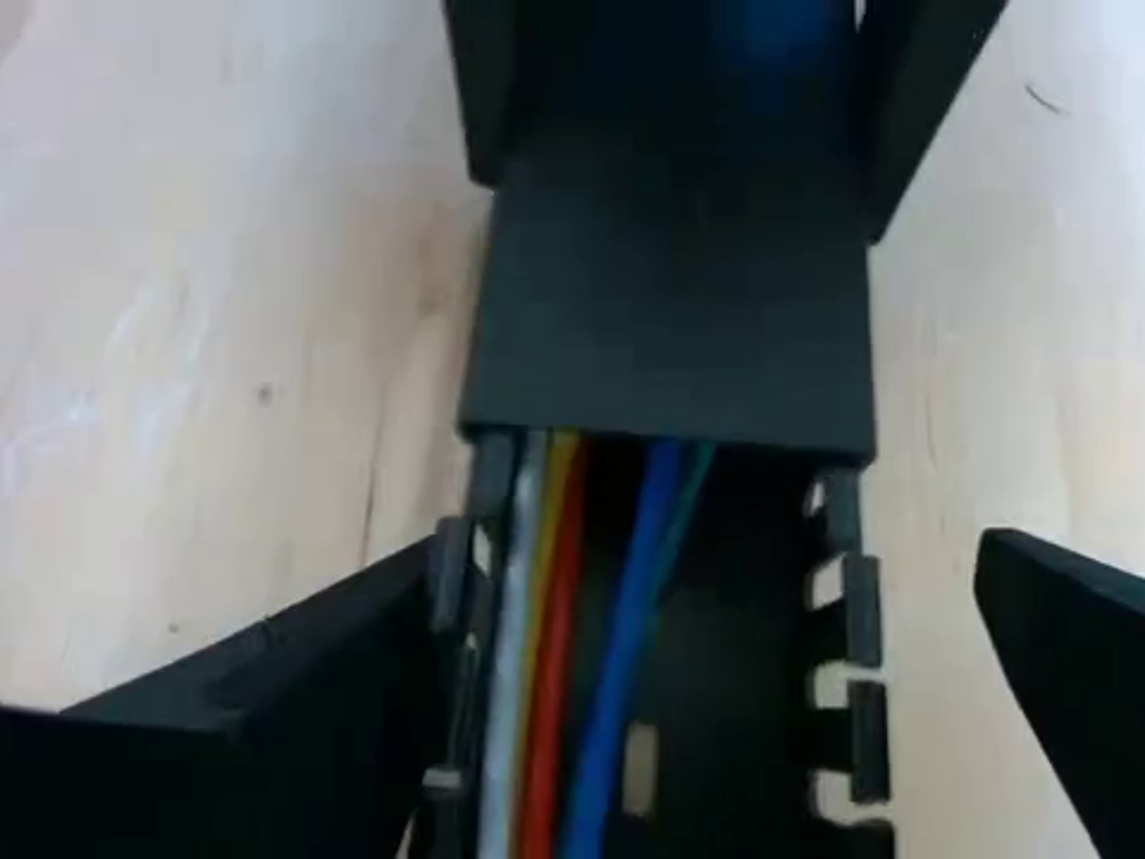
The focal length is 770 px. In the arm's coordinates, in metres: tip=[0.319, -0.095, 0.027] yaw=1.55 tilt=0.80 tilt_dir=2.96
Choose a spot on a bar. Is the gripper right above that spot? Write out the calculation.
Bar: pixel (669, 311)
Where the gripper would land: (691, 593)
Gap right in the image ≈ -0.010 m
Gap up in the image ≈ 0.028 m
Image right, in the arm's axes = (cos(yaw), sin(yaw)) = (cos(1.55), sin(1.55)) = (0.021, 1.000)
Image up, in the arm's axes = (-sin(yaw), cos(yaw)) = (-1.000, 0.021)
Move = gap right × image right + gap up × image up = -0.010 × (0.021, 1.000) + 0.028 × (-1.000, 0.021) = (-0.028, -0.009) m
Goal = tip + move = (0.319, -0.095) + (-0.028, -0.009) = (0.291, -0.104) m
Distance to move = √((-0.028)² + (-0.009)²) = 0.029 m
Lined up (within 0.02 m)? 0.029 ≥ 0.02, so no
